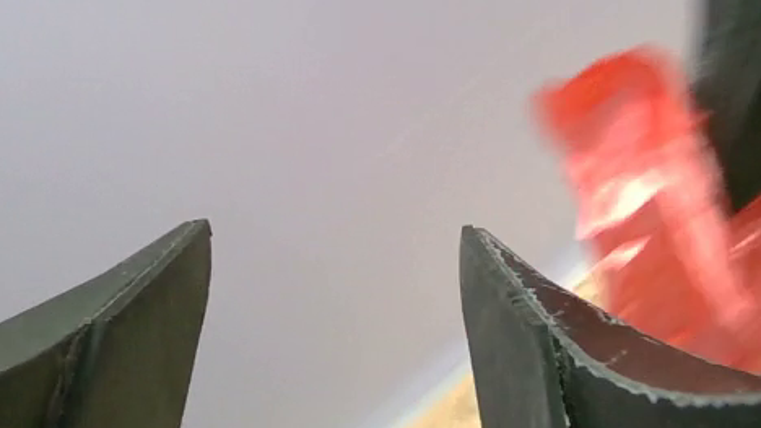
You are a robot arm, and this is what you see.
lateral correction for the bag located at column 683, row 228: Right by 7.9 cm
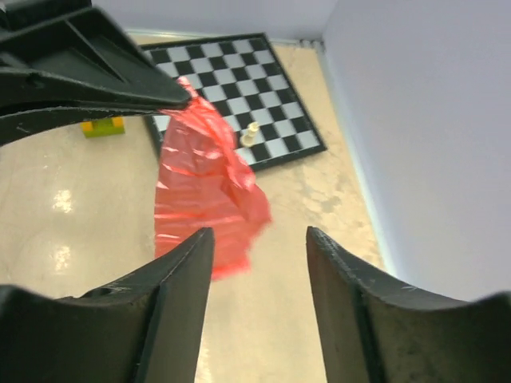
lateral correction for the trash bag located at column 200, row 192: Left by 4.5 cm
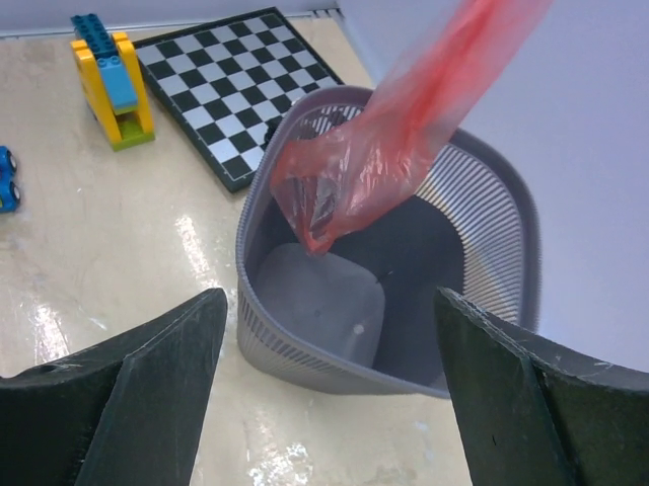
lateral correction for the bag located at column 390, row 152: Right by 4.4 cm
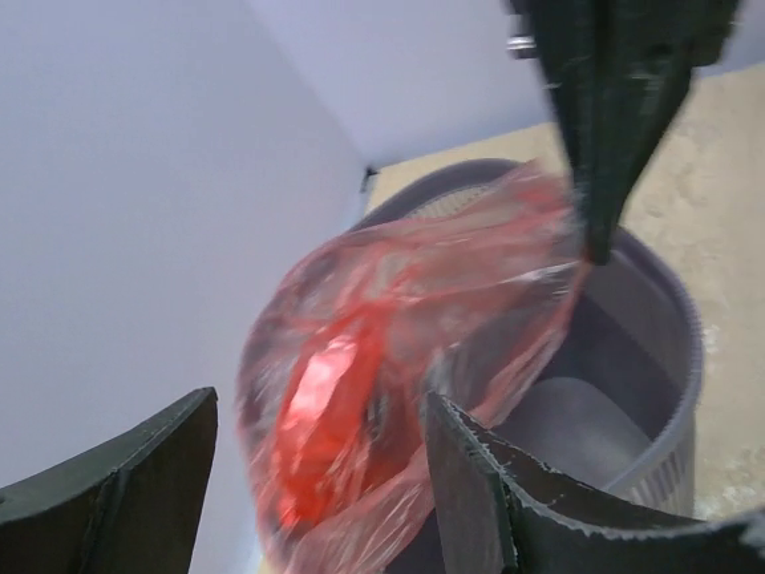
lateral correction for the bag located at column 355, row 399: Right by 1.3 cm
